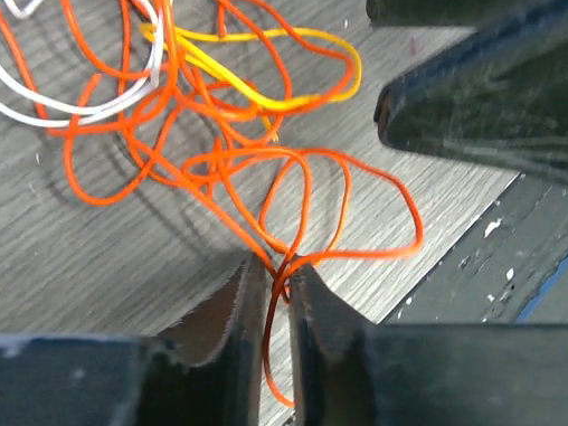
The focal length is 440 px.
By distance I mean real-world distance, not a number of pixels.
How far do you reckon pixel (242, 29) is from pixel (40, 312)? Just about 10.7 cm.
How far do you reckon pixel (366, 291) is from pixel (365, 40)? Just about 9.8 cm.
How far do you reckon pixel (271, 131) is from pixel (36, 243)? Just about 7.9 cm.
What distance is pixel (365, 40) from the camera at? 16.9 cm or so.
depth of pixel (40, 312) The depth is 12.4 cm.
Estimate depth: pixel (271, 131). 14.9 cm or so.
Could you estimate how far pixel (193, 197) is from the camera? About 14.2 cm.
Farther one, pixel (36, 243) or pixel (242, 29)? Pixel (242, 29) is further away.
